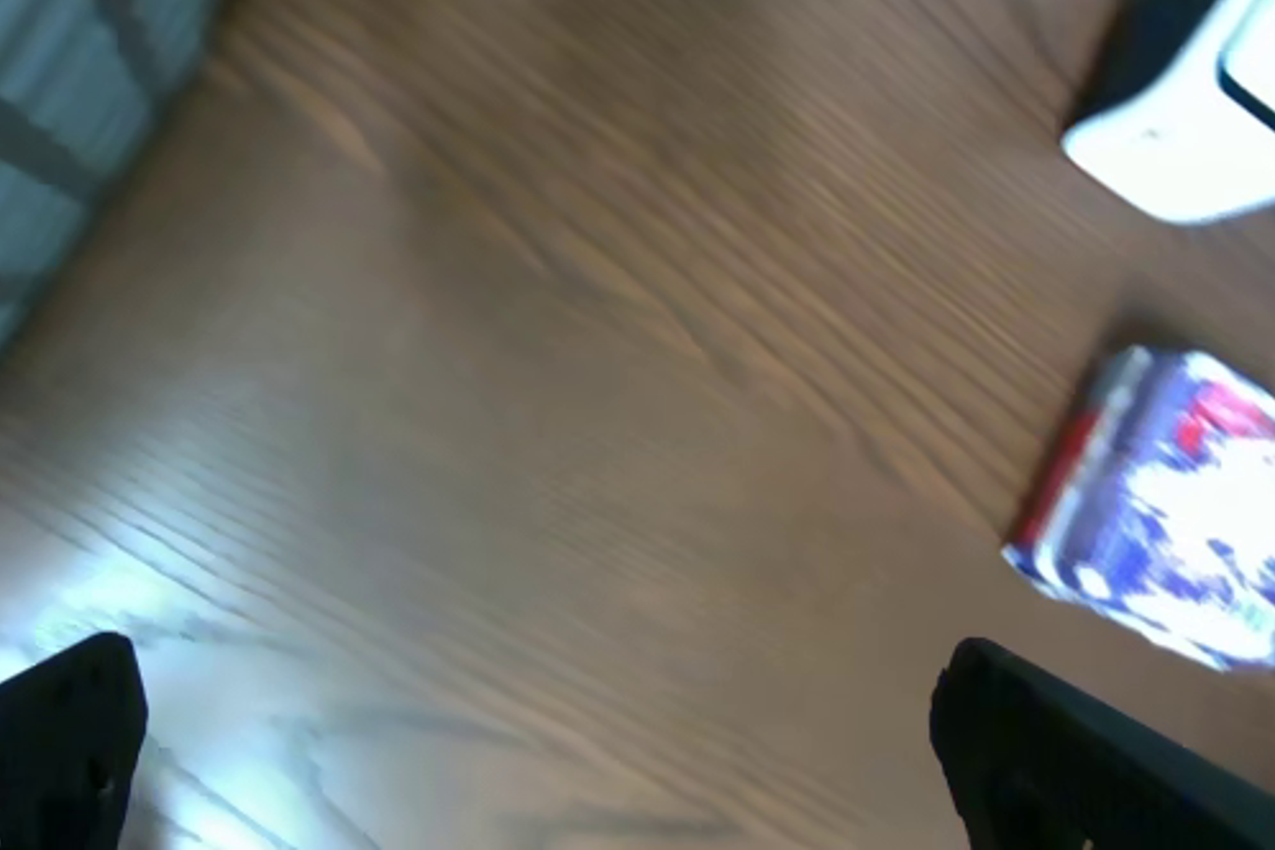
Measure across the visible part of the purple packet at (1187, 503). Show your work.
Real size ≈ 12.4 cm
Endpoints: (1131, 629), (1243, 379)
Size in pixels = √((1243 - 1131)² + (629 - 379)²) = 274 px
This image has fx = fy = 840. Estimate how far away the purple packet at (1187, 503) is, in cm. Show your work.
Depth = focal length × real size / size in pixels = 840 × 12.4 / 274 = 38.0 cm
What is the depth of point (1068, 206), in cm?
41.5
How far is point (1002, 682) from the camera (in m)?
0.08
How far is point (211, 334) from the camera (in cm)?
31.8
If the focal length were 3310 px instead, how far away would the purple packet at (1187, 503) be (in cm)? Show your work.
Depth = focal length × real size / size in pixels = 3310 × 12.4 / 274 = 149.8 cm
